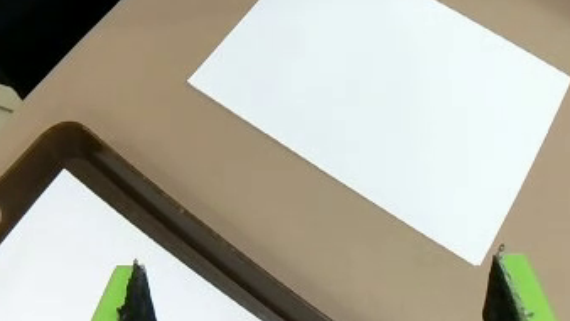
How big is the white sheet seen at (x=415, y=105) along its longest side? (Unit: m) Answer in a sentence. My estimate is 0.299 metres.
